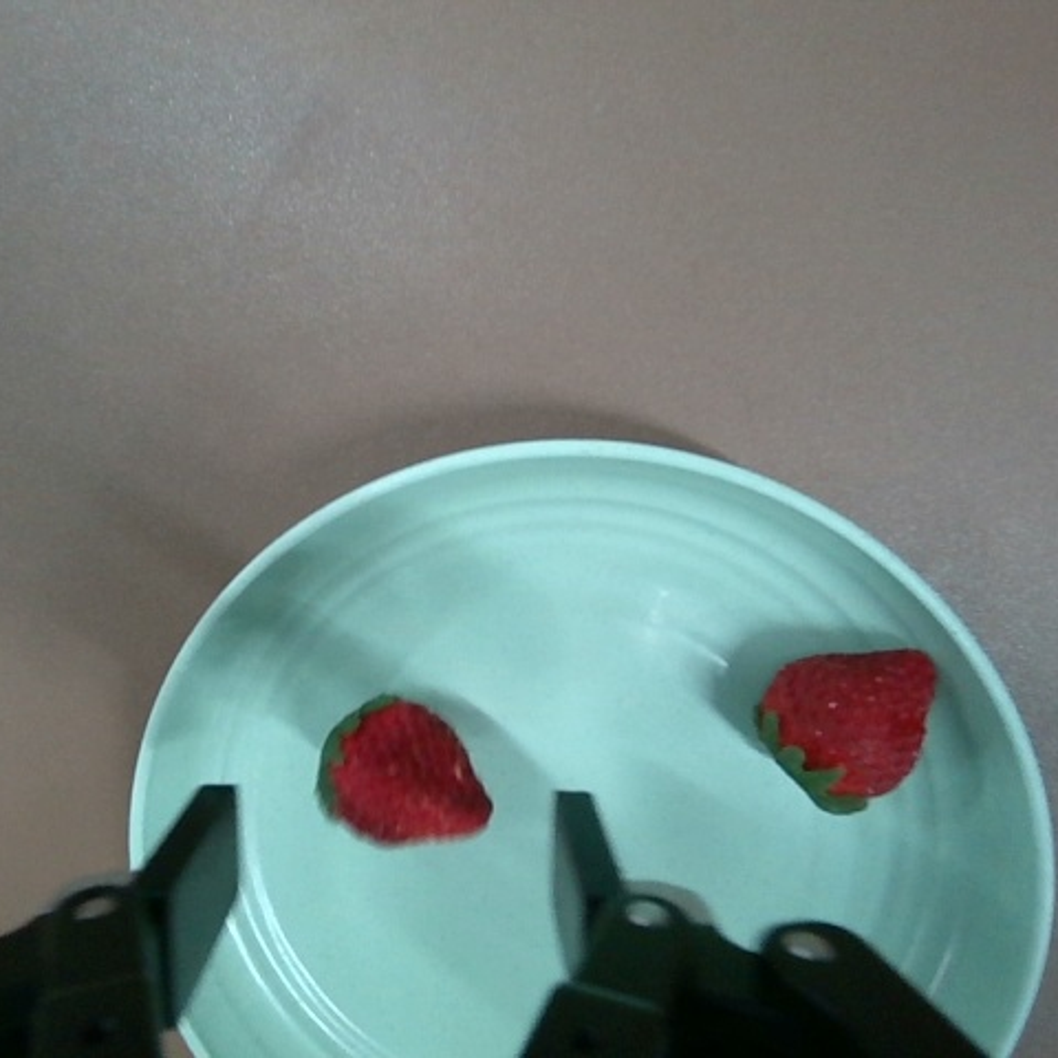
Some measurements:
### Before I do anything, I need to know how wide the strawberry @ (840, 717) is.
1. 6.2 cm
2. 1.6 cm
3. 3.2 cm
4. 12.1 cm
3

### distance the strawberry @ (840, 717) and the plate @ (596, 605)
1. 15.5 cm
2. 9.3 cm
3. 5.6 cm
3

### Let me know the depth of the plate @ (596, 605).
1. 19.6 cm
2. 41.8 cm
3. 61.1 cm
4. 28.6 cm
1

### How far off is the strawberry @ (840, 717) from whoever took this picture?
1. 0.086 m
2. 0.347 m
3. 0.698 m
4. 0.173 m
4

